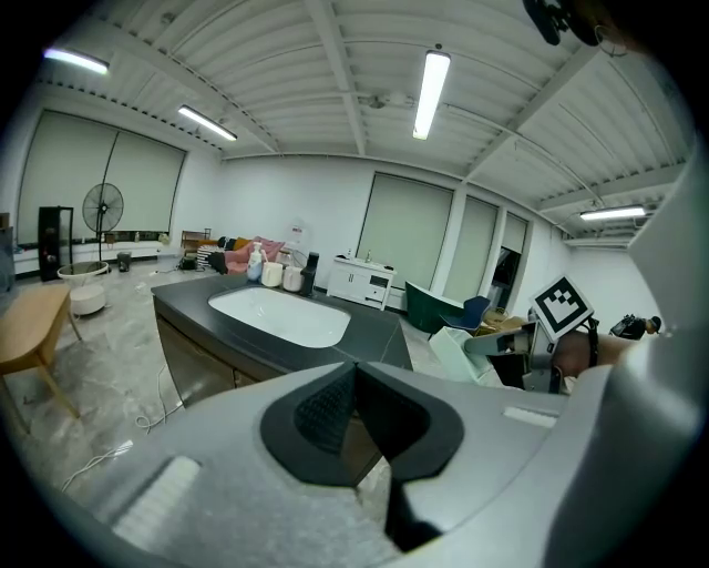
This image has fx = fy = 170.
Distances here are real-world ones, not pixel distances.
Query: Checking: how far is pixel column 483, row 226 from pixel column 276, row 193?
Result: roughly 4.43 meters
Query: Checking: how far is pixel column 289, row 132 from pixel column 429, row 321?
Result: roughly 4.20 meters
Query: Checking: how far is pixel column 494, row 304 from pixel column 318, row 220?
Result: roughly 4.42 meters
Query: At what distance from the camera does pixel column 494, row 304 appear?
Result: About 3.30 meters.
Query: From this vantage point, how far off is pixel column 428, row 146?
Result: The depth is 2.23 meters.
Query: Tell me the distance from the camera to pixel column 429, row 321.
Result: 2.46 meters, roughly.
